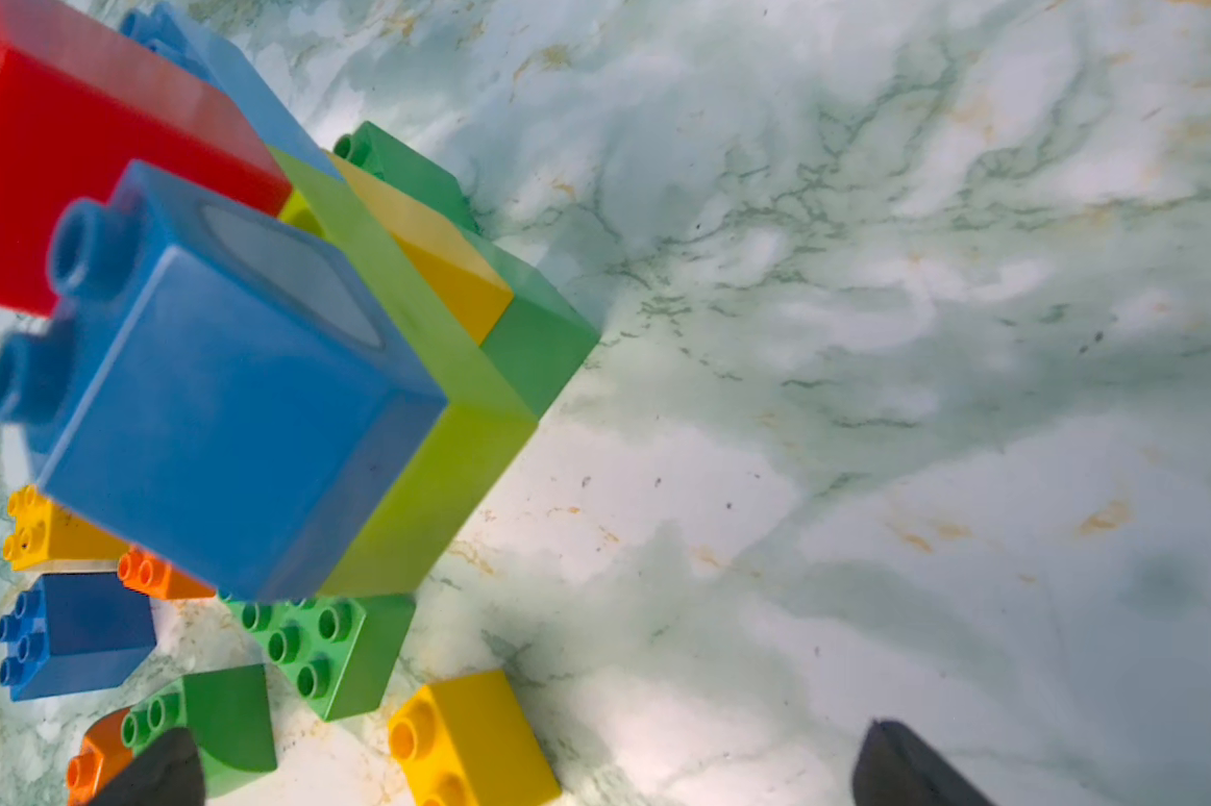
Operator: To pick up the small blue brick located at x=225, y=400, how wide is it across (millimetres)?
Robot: 41
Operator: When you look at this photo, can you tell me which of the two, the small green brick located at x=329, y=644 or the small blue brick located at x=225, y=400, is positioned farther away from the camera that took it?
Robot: small green brick
